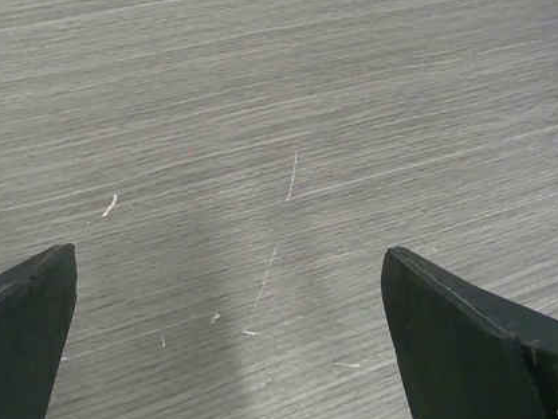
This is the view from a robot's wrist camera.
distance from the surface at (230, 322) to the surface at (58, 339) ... 12 centimeters
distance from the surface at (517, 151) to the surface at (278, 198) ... 15 centimeters
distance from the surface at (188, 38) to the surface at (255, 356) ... 17 centimeters
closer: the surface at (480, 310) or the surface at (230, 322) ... the surface at (480, 310)
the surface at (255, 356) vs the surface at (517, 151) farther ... the surface at (517, 151)
